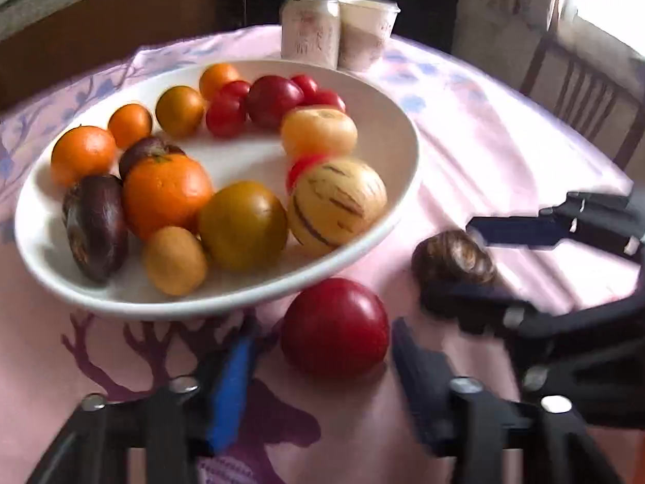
Operator: The yellow fruit seen at x=310, y=131 vs the paper cup seen at x=368, y=19, which is nearer the lens? Tell me briefly.
Robot: the yellow fruit
Operator: The red round fruit seen at x=336, y=327 vs the white plate, which is nearer the lens? Tell me briefly.
Robot: the red round fruit
Operator: For my lab report, what is the width of the red round fruit seen at x=336, y=327? (in cm) Tell me briefly.
Robot: About 3.7 cm, judging by the image.
